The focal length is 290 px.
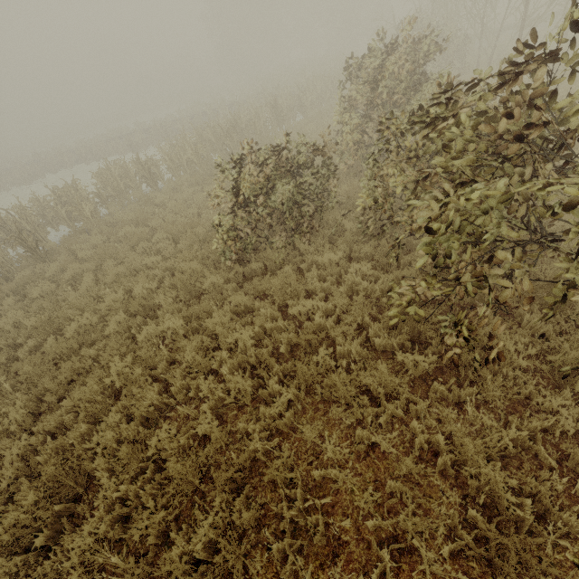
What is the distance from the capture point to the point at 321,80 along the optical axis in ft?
62.7

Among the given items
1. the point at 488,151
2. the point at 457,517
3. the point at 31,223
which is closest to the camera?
the point at 457,517

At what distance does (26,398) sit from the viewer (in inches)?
221

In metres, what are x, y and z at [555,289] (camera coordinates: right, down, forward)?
(2.88, 0.00, 3.13)

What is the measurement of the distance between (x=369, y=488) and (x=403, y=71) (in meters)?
8.82

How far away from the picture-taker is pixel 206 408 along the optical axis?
459 centimetres

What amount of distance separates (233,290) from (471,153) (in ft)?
17.1

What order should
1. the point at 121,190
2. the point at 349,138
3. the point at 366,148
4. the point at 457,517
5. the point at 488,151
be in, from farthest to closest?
the point at 121,190
the point at 366,148
the point at 349,138
the point at 488,151
the point at 457,517

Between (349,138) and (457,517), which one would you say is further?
(349,138)

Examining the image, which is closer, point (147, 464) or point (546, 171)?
point (546, 171)

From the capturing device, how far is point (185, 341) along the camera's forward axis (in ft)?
17.0

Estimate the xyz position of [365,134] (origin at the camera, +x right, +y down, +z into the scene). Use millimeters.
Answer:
(2282, -4631, 8641)

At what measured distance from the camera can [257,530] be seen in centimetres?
345

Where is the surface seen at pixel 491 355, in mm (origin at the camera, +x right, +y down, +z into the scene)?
(2072, 672, 2967)

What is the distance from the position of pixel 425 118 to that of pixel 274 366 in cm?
408

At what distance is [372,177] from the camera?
5859 mm

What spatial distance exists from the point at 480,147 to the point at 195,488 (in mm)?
5558

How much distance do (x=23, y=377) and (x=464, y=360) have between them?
26.7 ft

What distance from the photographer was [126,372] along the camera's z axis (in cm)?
532

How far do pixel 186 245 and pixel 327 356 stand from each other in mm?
6109

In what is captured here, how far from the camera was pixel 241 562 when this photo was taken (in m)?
3.21

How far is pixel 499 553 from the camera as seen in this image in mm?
2678
